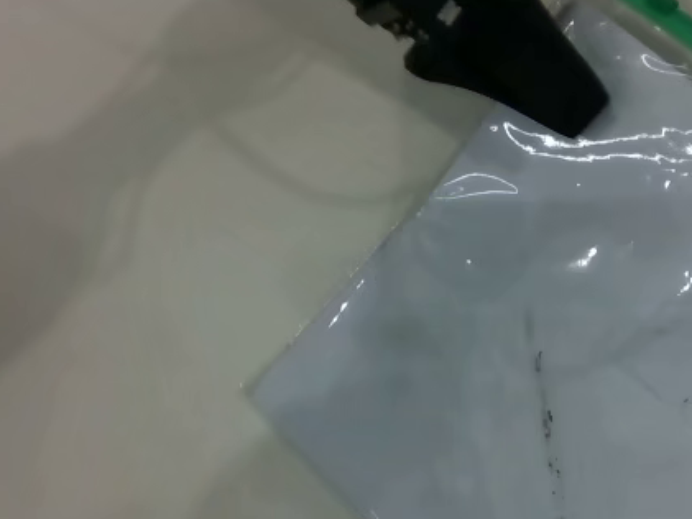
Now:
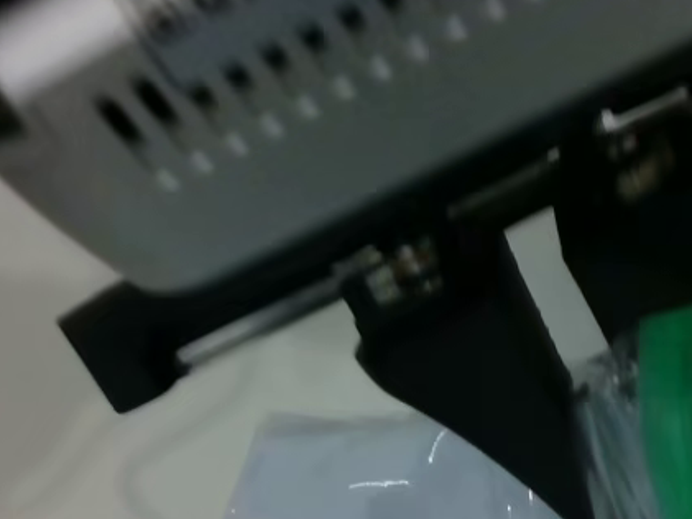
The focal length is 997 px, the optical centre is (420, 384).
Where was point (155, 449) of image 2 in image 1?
[204, 252]
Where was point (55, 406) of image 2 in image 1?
[117, 254]
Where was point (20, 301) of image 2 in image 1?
[53, 199]
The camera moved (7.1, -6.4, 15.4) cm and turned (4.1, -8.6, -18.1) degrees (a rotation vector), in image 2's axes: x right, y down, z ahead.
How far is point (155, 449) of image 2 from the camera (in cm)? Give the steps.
In image 1: (204, 252)
Lens distortion: small
Corrected for the turn = (204, 252) rotated by (-4.1, 8.6, 18.1) degrees = (395, 289)
Disparity in x = 395 − 155 = 240 px
Pixels from centre = 395 − 420 = -25 px
Depth = (focal length × move right − pixels from centre × move ahead) ÷ disparity = (997 × 7.1 − (-25) × 15.4) ÷ 240 = (7078.7 − (-385)) ÷ 240 = 7463.7 ÷ 240 = 31.1 cm
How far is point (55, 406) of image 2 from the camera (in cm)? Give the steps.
In image 1: (117, 254)
Lens distortion: small
Corrected for the turn = (117, 254) rotated by (-4.1, 8.6, 18.1) degrees = (316, 267)
Disparity in x = 316 − 55 = 261 px
Pixels from centre = 316 − 420 = -104 px
Depth = (focal length × move right − pixels from centre × move ahead) ÷ disparity = (997 × 7.1 − (-104) × 15.4) ÷ 261 = (7078.7 − (-1601.6)) ÷ 261 = 8680.3 ÷ 261 = 33.3 cm
